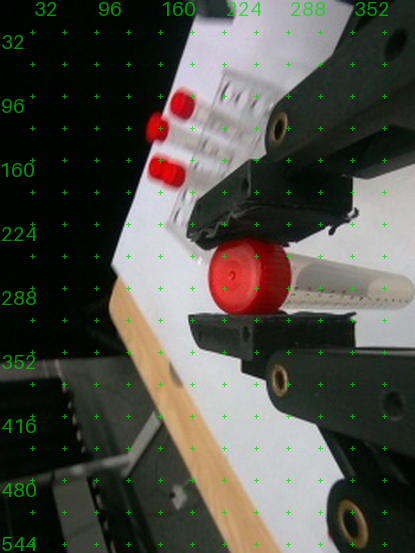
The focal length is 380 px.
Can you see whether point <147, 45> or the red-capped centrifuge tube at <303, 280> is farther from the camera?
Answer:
point <147, 45>
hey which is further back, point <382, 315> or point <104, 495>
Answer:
point <104, 495>
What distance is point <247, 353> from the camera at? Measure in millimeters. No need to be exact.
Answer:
roughly 75mm
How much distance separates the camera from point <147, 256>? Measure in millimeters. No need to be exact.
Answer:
roughly 571mm
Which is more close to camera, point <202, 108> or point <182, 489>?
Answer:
point <202, 108>
